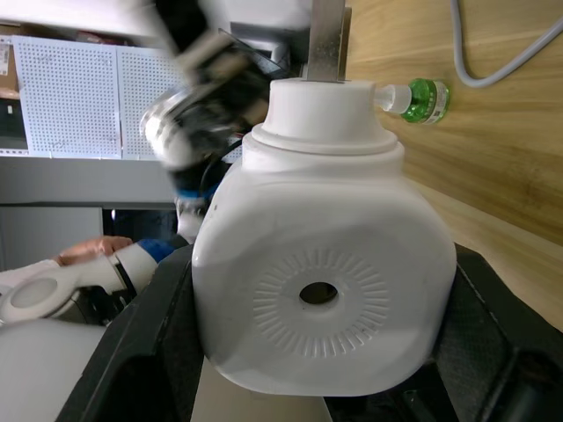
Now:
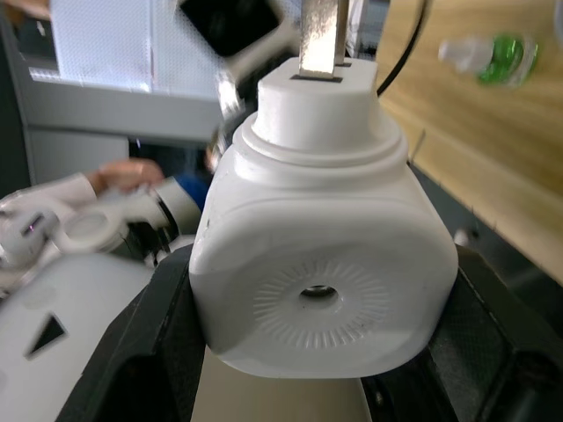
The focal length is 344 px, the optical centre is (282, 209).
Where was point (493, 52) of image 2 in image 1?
[412, 94]
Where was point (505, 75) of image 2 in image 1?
[426, 112]
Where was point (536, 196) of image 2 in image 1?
[470, 216]
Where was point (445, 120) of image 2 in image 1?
hidden
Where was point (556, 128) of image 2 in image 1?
[474, 154]
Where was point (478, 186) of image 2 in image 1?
hidden
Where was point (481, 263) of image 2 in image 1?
on the gripper
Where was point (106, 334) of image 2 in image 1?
on the gripper
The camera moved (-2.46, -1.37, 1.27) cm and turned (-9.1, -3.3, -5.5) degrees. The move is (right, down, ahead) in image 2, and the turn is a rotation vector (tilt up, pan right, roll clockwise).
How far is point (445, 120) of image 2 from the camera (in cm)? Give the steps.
Same point in image 1: hidden, so can't triangulate
Depth ≈ 41.6 cm
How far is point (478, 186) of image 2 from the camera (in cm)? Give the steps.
Same point in image 1: hidden, so can't triangulate
Depth ≈ 35.7 cm
